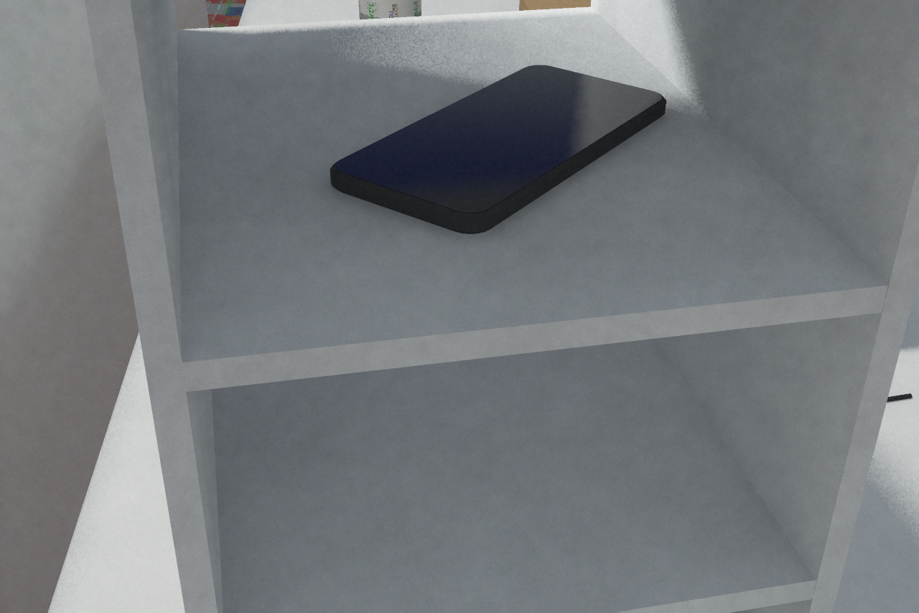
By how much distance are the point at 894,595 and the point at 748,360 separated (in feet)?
0.78

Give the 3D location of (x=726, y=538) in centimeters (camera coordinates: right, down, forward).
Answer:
(11.0, 9.5, 46.2)

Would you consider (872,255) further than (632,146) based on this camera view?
No

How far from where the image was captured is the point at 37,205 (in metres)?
0.95

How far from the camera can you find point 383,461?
50.2cm

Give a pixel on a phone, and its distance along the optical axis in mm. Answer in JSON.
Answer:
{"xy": [497, 147], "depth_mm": 446}

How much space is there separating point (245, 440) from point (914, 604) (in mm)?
383

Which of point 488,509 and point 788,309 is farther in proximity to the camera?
point 488,509

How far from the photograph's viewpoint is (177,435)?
342 millimetres

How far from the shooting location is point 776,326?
0.45 meters

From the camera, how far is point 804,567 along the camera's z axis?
0.45m

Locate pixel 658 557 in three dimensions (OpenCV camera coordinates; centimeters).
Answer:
(8.0, 10.1, 45.2)

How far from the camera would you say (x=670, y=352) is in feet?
1.87

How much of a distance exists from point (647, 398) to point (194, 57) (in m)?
0.28

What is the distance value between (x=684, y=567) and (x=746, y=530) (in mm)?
37

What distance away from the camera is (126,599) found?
624 millimetres

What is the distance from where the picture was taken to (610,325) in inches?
14.04
